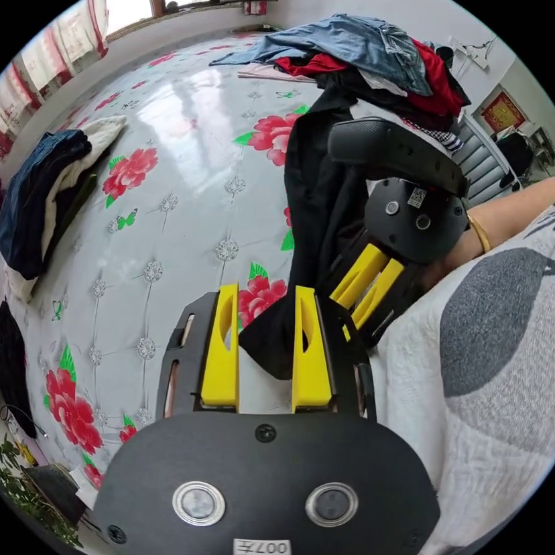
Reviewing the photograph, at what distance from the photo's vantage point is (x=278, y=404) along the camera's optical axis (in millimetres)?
223

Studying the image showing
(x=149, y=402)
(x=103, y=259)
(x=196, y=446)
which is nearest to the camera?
(x=196, y=446)

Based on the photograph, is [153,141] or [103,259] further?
[153,141]

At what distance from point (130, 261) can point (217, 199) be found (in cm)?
18.3

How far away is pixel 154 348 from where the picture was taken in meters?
0.233

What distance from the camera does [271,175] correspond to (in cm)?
31.2

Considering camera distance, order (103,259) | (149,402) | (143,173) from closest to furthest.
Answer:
(149,402)
(103,259)
(143,173)

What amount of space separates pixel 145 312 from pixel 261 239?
21.3 cm

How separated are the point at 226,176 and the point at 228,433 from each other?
1.174ft

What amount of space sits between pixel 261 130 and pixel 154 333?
17.50 inches

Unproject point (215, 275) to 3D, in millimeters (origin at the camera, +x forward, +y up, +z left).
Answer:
(266, 3, 90)

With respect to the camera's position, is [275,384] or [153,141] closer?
[275,384]

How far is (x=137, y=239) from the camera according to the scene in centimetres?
26.9

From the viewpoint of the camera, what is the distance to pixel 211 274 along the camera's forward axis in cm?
26.6

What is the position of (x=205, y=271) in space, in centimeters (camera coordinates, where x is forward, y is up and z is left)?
(26.6, 1.0, 10.6)

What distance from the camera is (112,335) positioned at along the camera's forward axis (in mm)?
228

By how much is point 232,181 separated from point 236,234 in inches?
4.26

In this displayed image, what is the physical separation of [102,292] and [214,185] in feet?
0.911

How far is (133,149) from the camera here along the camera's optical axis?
32.2 cm

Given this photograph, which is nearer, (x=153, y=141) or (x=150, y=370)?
(x=150, y=370)

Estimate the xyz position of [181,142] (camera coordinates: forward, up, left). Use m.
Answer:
(0.328, 0.306, 0.210)

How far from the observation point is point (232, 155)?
31.9 cm

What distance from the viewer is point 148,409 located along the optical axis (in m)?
0.207
